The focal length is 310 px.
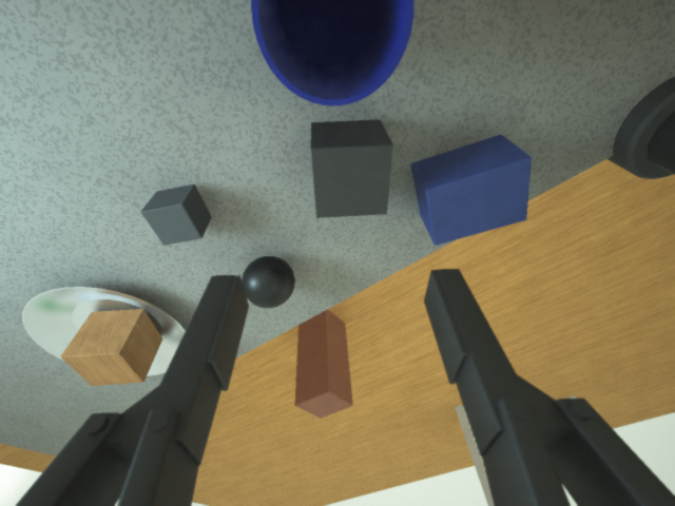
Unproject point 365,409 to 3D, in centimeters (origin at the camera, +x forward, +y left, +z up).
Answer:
(266.7, -23.8, -133.2)

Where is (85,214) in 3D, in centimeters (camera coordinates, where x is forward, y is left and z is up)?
(30.7, 24.7, 3.8)

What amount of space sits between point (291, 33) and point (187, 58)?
0.261ft

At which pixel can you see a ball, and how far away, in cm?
(268,281), 31.3 cm

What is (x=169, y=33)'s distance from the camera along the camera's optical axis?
0.722 ft

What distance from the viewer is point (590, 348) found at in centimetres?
224.9

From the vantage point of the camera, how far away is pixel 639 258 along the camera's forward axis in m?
1.69

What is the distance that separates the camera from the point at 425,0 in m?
0.22

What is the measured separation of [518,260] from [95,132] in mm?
1813

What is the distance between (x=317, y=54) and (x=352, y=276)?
0.23 meters

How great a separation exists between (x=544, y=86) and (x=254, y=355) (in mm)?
2108

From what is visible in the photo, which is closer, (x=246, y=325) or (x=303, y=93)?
(x=303, y=93)

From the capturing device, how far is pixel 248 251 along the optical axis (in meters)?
0.35

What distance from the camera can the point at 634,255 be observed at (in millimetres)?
1676

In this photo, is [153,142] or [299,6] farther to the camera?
[153,142]

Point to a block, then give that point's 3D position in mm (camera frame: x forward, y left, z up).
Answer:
(350, 168), at (230, -10, 62)

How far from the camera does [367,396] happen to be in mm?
2524

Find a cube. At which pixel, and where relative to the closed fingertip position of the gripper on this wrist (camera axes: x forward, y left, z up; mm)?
[177, 214], offset (147, 137, 47)

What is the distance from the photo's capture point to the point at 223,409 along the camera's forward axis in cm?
251.9

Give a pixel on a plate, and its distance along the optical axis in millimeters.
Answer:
(77,304), 378 millimeters

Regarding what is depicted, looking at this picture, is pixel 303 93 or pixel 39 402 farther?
pixel 39 402
